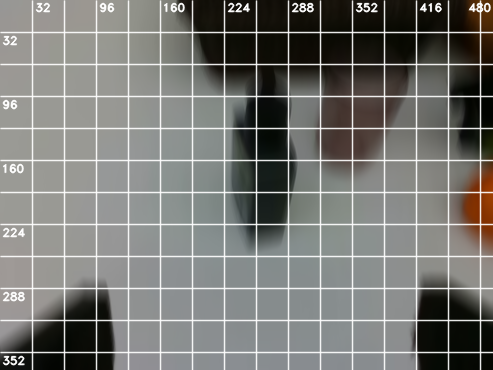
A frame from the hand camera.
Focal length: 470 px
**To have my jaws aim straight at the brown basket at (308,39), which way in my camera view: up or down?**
Up

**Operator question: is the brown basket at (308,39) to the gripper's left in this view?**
No

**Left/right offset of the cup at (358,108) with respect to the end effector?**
Right 88 millimetres

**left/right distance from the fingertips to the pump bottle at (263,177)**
Right 7 millimetres

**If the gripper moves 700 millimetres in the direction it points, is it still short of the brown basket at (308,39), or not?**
No

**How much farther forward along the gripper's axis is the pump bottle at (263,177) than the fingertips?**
212 millimetres

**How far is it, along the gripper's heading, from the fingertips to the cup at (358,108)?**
282 millimetres

